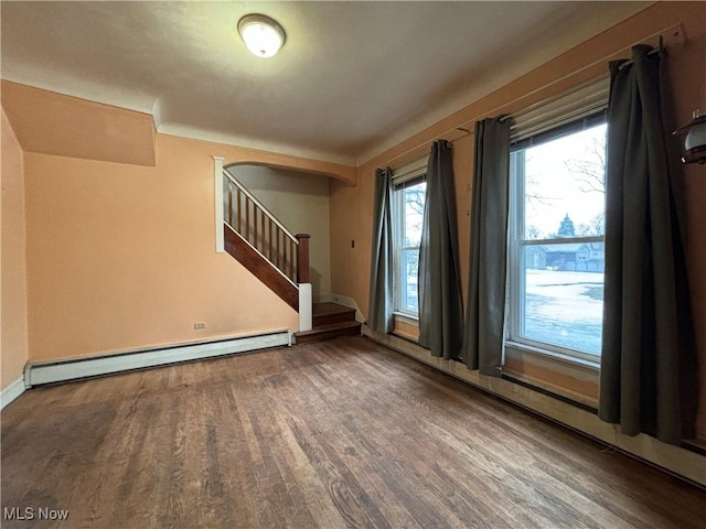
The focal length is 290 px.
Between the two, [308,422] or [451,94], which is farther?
[451,94]

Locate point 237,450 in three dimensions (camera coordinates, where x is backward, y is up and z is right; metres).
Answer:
(-1.76, -1.13, -0.70)

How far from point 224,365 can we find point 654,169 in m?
3.79

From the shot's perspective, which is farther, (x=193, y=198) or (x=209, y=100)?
(x=193, y=198)

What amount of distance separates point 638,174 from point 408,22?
5.26ft

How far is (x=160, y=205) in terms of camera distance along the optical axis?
3234 millimetres

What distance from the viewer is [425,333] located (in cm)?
308

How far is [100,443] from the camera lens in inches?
72.3

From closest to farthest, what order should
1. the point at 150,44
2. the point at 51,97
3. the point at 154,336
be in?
the point at 150,44 < the point at 51,97 < the point at 154,336

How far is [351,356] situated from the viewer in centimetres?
344

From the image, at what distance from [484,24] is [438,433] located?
8.82 ft

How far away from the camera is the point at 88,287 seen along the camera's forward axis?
293 cm

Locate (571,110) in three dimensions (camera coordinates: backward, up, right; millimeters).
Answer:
(-1944, 1034, 1471)

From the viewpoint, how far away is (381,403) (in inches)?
91.6

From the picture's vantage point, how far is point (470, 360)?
2.48 meters

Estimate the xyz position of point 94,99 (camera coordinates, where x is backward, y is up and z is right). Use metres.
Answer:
(-2.55, 1.46, -2.28)

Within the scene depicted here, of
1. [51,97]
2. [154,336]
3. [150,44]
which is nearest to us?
[150,44]

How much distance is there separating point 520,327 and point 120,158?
4.15 m

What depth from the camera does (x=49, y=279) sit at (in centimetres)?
279

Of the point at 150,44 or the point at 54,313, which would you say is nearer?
the point at 150,44

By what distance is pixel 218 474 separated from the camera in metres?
1.56

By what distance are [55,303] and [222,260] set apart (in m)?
1.54

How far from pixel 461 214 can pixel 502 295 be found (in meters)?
0.86
